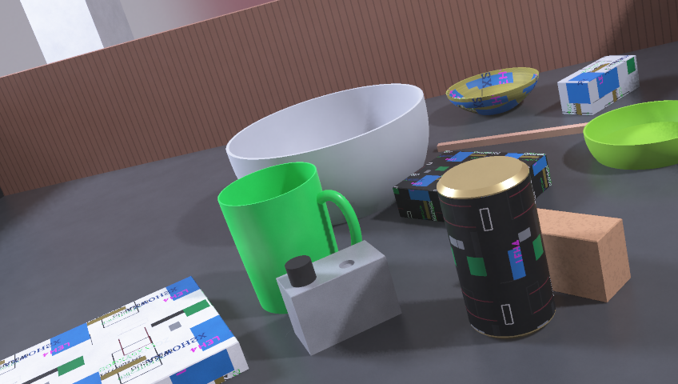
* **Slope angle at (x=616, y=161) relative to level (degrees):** 70
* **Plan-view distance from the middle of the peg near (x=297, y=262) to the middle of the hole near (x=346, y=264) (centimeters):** 3.8
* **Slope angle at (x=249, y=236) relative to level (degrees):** 88
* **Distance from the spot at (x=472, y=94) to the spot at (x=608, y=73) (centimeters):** 22.3
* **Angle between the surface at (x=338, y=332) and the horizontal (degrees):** 90
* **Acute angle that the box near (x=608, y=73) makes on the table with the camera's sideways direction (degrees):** 37
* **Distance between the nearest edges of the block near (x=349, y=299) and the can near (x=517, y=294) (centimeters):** 6.1
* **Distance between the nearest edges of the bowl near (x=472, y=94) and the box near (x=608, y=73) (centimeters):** 5.6
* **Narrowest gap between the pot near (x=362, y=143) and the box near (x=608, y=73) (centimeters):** 19.1
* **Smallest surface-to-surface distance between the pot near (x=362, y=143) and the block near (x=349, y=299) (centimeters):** 15.4
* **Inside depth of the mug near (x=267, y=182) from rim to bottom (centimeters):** 10.6
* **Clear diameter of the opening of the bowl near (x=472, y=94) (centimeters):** 13.0
